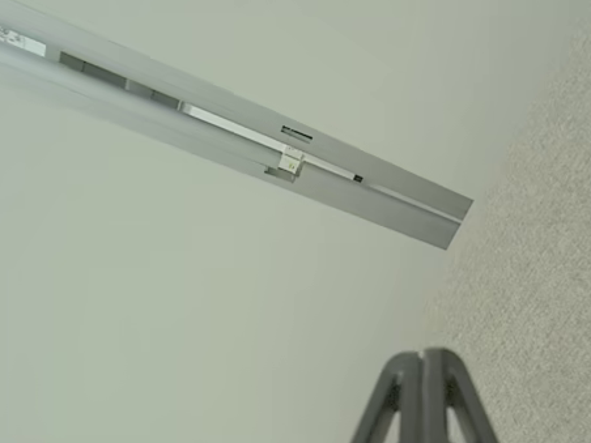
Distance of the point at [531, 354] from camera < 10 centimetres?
Nope.
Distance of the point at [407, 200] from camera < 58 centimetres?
Nope.
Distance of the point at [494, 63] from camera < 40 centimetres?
Nope.
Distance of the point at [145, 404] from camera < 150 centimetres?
Yep.
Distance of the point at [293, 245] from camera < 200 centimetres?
Yep.
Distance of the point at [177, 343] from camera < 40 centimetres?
Nope.
